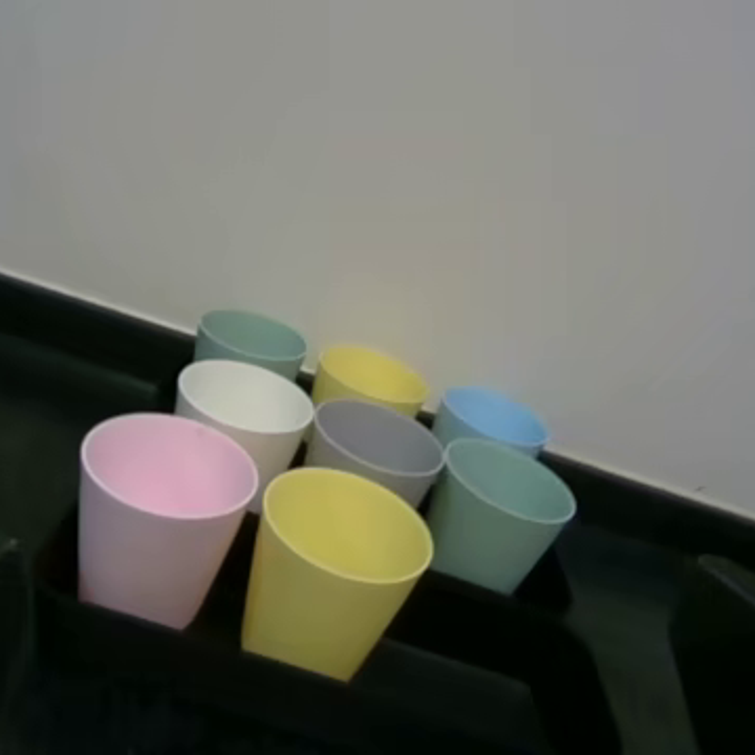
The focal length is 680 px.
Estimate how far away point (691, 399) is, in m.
0.50
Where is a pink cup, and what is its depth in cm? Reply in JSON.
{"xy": [168, 472], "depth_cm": 32.4}
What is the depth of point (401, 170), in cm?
46.5
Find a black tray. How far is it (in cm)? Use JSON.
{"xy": [477, 682], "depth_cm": 35.5}
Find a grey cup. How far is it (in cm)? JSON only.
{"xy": [386, 447], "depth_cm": 40.7}
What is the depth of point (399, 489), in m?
0.36
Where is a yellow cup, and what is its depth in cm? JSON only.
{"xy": [344, 537], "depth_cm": 32.6}
